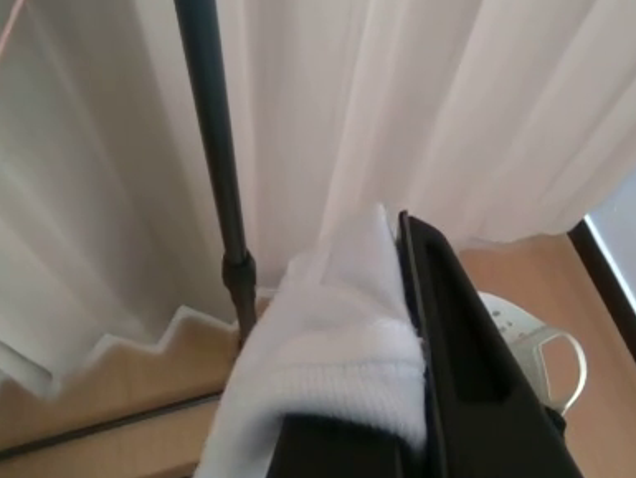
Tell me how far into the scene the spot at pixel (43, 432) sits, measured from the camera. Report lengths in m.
1.166
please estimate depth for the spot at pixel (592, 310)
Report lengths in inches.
59.7
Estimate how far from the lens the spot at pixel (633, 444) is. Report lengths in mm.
1314
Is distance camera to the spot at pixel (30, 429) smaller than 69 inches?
yes
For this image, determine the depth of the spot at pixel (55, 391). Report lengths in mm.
1211
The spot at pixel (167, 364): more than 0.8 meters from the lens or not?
yes
